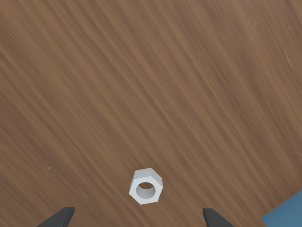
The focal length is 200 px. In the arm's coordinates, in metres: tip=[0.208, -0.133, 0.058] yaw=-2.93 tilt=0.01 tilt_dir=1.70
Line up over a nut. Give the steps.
Nut: at (143, 193)
Where the gripper would land: (143, 158)
Error right in the picture ≈ 0.001 m
Error up in the picture ≈ -0.039 m
Picture right, in the arm's axes = (cos(yaw), sin(yaw)) = (cos(-2.93), sin(-2.93)) = (-0.978, -0.210)
Picture up, in the arm's axes = (-sin(yaw), cos(yaw)) = (0.210, -0.978)
Move = error right * picture right + error up * picture up = 0.001 * (-0.978, -0.210) + (-0.039) * (0.210, -0.978) = (-0.009, 0.038) m
New position = tip + move = (0.208, -0.133) + (-0.009, 0.038) = (0.199, -0.095) m
Distance to move = sqrt((-0.009)^2 + 0.038^2) = 0.039 m
Lined up already (within 0.02 m)? 0.039 >= 0.02, so no
